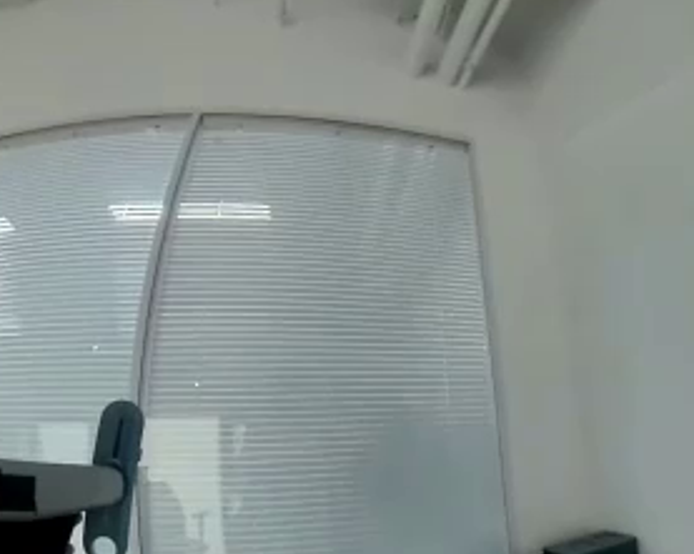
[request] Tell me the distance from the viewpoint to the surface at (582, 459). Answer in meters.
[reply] 0.938 meters
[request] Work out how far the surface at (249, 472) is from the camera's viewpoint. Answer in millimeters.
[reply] 985 millimeters
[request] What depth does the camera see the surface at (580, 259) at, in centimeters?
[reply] 110.5 centimeters
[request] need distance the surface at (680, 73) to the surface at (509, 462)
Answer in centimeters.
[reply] 120.7 centimeters
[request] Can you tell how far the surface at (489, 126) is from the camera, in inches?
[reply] 60.8 inches
